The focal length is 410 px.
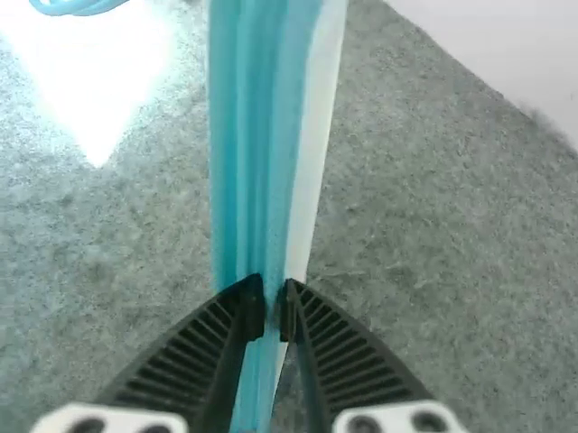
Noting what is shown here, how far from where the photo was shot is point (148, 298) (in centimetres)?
26.9

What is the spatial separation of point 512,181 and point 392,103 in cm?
12.7

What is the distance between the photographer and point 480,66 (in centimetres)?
40.2

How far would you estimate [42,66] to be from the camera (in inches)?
13.24

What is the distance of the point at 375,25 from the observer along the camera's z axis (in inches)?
16.56

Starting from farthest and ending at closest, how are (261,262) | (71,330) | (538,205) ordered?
(538,205) → (71,330) → (261,262)

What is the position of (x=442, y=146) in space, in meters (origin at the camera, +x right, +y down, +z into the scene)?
(0.130, -0.064, 0.365)

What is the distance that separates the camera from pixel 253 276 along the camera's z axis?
138 mm

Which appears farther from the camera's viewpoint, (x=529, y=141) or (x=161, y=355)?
(x=529, y=141)

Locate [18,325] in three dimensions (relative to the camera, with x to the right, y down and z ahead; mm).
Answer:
(-172, 67, 252)

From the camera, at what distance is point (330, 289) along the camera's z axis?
0.29 meters

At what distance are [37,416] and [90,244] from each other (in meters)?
0.11

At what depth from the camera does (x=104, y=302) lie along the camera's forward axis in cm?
26.5

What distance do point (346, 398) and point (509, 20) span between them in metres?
0.39

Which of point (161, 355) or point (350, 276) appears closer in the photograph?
point (161, 355)

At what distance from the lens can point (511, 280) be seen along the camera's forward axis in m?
0.31

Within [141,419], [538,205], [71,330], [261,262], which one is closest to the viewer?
[141,419]

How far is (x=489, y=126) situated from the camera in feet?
1.26

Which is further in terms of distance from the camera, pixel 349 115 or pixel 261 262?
pixel 349 115

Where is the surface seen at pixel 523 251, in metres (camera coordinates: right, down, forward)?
(0.179, 0.027, 0.324)

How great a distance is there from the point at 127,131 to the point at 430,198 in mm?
248

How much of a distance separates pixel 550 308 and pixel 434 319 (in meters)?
0.09

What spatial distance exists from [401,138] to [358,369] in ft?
0.99
